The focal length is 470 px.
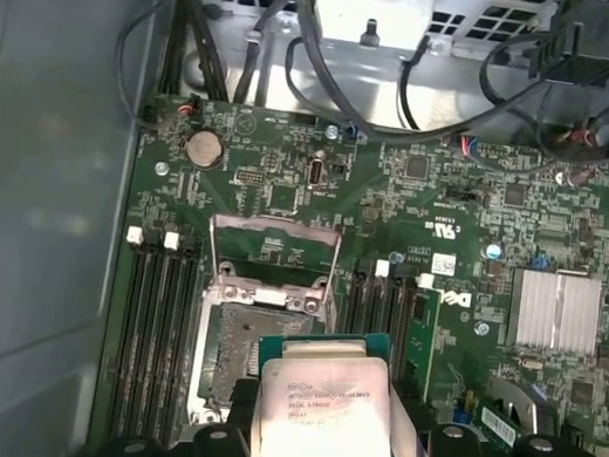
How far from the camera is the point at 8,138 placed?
0.508 ft

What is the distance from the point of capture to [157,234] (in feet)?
0.817

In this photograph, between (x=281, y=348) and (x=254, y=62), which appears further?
(x=254, y=62)

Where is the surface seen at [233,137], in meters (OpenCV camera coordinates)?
(-0.041, -0.053, 0.269)

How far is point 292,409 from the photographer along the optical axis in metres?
0.156

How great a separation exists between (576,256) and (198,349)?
0.222 meters

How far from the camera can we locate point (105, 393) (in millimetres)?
262

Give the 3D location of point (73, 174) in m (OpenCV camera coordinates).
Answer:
(-0.104, -0.025, 0.207)

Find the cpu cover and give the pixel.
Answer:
[280,223]

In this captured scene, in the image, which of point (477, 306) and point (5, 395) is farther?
point (477, 306)

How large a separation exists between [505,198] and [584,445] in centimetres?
14.6

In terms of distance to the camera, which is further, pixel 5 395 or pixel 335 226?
pixel 335 226

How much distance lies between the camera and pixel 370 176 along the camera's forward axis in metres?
0.269

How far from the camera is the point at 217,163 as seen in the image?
0.873 feet

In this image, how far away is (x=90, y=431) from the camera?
0.857ft

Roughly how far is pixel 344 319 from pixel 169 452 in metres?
0.164

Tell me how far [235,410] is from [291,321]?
0.130 m

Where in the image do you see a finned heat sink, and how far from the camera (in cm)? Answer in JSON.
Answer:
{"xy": [559, 311], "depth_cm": 25.4}

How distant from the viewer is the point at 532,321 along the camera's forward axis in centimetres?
25.3
